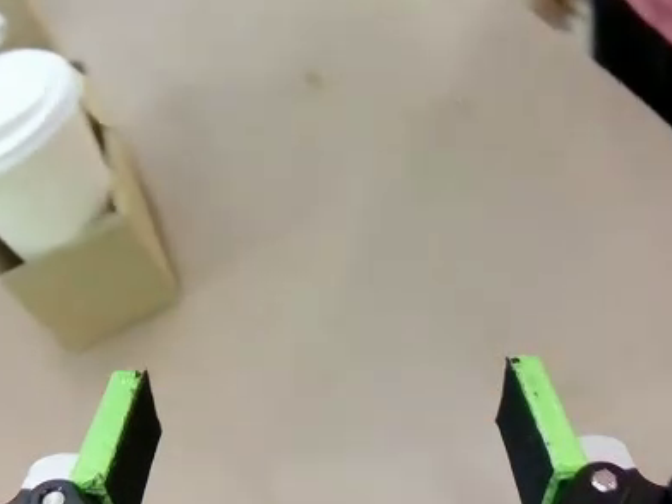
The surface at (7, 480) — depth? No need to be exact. Its depth is about 33 centimeters.
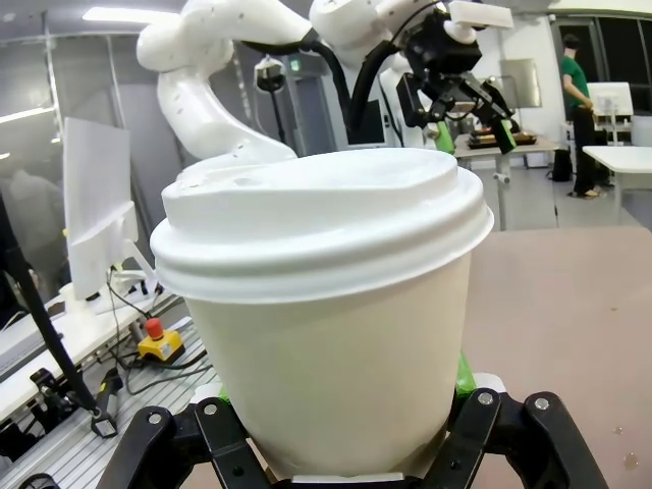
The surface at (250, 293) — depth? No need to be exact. Its depth is about 7 centimeters.
